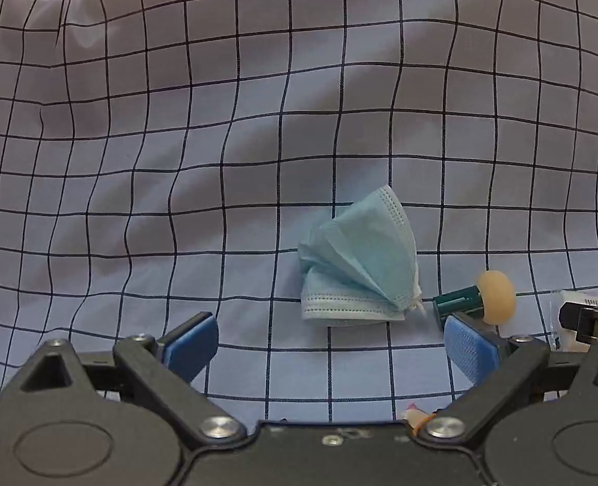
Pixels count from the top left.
How much farther the green handle at <475, 302> is than the point at <471, 337> from the camera: 0.136m.
From the viewpoint of this photo, the folded light-blue face mask at <361, 267> is 0.254m away.
Of the point at <70, 352> and the point at <276, 318>, the one in front from the camera's view is the point at <70, 352>.
